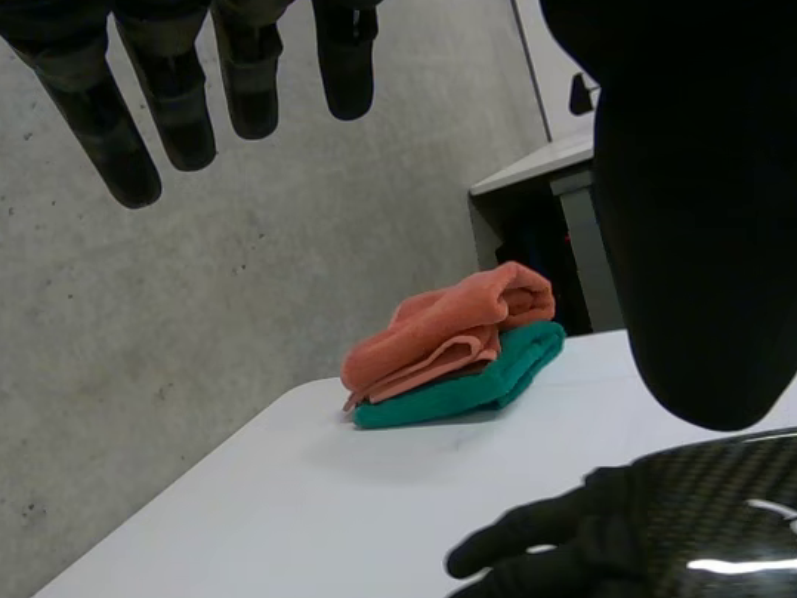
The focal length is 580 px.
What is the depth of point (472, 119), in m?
1.81
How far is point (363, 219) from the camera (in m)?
1.21
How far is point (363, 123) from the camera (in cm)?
126.4
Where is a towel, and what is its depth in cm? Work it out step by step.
Position in the image: (530, 347)
Endpoints: (389, 427), (562, 340)
Size in the image = √((562 - 389)² + (427 - 340)²) = 194 px
Physical size ≈ 22.2 cm
Distance from the camera = focal length × physical size / size in the image = 580 × 22.2 / 194 = 66.4 cm
